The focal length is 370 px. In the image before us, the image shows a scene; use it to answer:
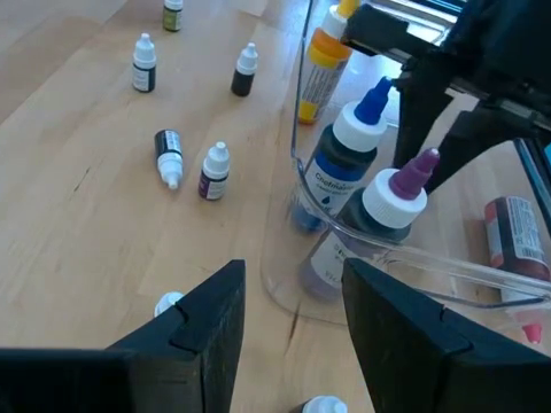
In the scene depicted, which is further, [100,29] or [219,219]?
[100,29]

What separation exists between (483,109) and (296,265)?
0.524 feet

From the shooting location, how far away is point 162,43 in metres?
0.372

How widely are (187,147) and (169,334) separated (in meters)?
0.249

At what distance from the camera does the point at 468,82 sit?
9.22 inches

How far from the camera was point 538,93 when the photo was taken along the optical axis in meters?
0.201

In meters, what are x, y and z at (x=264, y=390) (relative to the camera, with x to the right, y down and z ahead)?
(-0.006, 0.102, 0.203)

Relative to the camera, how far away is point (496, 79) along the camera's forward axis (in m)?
0.220

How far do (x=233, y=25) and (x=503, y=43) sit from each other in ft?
1.049

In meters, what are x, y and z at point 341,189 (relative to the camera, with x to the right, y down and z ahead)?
(0.041, -0.010, 0.236)

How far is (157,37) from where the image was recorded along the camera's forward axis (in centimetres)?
37.5

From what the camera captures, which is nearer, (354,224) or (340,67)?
(354,224)

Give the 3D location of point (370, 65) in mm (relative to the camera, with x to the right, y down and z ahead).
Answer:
(114, -171, 460)

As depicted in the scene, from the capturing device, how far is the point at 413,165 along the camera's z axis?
17.1 centimetres

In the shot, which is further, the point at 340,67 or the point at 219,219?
the point at 340,67

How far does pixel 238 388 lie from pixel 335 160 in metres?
0.139

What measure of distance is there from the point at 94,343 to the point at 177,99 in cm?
21.7

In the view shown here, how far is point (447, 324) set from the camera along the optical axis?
0.067m

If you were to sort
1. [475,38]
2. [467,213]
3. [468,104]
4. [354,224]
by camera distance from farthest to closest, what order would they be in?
[468,104]
[467,213]
[475,38]
[354,224]

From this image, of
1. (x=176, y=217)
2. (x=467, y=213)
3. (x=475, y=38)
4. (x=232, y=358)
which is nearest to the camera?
(x=232, y=358)

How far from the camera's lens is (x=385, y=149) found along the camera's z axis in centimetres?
36.6

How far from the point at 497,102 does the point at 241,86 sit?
0.207 meters

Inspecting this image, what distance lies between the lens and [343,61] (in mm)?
305
